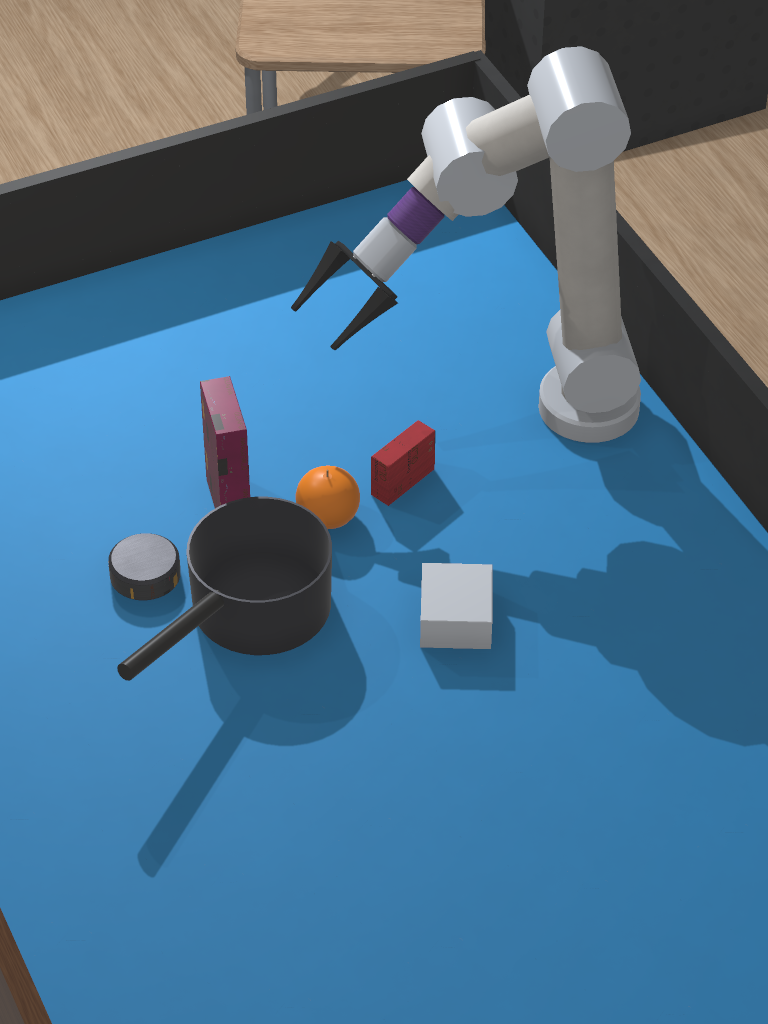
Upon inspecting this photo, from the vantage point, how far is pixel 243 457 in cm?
300.0

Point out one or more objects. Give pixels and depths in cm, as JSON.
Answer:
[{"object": "box", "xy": [456, 606], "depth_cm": 293.7}]

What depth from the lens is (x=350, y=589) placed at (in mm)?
3020

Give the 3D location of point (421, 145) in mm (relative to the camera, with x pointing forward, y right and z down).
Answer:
(3535, 53, -514)

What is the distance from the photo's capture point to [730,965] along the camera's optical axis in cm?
264.9

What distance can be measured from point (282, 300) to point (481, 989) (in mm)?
1116

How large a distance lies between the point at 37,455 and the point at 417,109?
752 mm

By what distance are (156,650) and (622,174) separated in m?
2.377

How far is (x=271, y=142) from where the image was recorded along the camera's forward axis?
3.410 m

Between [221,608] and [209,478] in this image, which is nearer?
[221,608]

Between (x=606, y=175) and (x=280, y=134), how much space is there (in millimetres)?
635

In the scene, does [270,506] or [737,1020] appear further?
[270,506]

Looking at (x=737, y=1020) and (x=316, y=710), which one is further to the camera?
(x=316, y=710)

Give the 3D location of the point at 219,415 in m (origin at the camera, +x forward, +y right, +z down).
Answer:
(2.986, -0.195, -0.114)

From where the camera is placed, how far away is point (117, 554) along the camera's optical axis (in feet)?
9.879

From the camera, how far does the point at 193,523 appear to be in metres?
3.096

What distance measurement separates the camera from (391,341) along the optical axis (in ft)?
10.923

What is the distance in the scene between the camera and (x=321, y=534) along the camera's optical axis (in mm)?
2976
